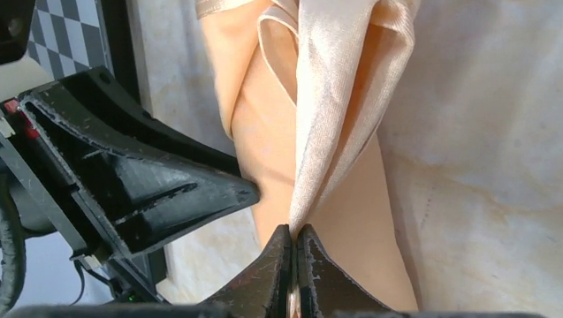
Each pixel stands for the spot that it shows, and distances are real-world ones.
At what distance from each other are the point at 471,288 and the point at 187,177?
14.6 centimetres

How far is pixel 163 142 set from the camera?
0.748ft

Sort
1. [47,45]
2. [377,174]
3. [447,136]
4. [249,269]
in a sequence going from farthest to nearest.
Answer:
[47,45] → [377,174] → [447,136] → [249,269]

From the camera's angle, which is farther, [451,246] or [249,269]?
[451,246]

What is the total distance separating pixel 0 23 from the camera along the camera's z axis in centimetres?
19.8

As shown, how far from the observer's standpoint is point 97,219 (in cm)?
20.2

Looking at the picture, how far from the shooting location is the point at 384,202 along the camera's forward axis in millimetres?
171

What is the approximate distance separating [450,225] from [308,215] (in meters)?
0.07

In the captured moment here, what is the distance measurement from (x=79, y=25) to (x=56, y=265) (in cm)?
56.2

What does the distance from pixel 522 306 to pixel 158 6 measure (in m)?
0.28

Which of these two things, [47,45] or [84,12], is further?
[47,45]

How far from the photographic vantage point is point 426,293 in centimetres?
17.5

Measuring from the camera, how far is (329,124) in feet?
0.42

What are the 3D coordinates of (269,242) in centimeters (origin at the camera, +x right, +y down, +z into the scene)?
(-0.4, 2.6, 12.0)

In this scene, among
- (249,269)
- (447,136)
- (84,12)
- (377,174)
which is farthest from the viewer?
(84,12)

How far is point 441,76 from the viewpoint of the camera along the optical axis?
142 mm

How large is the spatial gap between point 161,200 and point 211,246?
125 millimetres

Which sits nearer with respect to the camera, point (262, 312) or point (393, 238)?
point (262, 312)

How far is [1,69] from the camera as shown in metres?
0.21

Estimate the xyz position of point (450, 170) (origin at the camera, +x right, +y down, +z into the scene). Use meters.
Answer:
(0.068, 0.004, 0.149)

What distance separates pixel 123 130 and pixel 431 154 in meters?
0.17

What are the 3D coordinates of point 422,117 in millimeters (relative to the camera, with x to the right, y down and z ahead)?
(57, -17, 152)

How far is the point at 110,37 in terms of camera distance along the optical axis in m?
0.30
